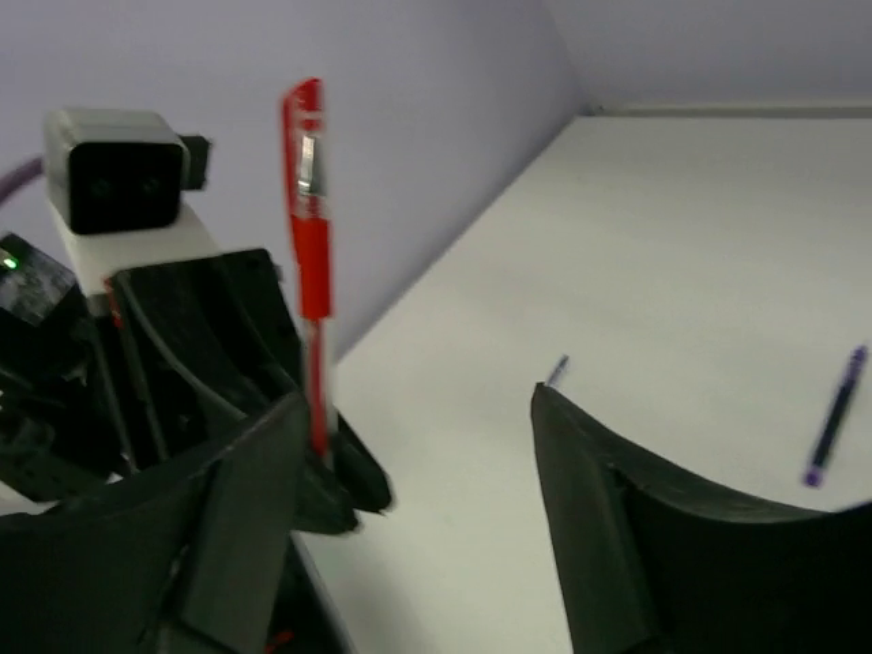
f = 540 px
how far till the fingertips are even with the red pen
4.6 cm
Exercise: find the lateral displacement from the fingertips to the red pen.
left by 2.7 cm
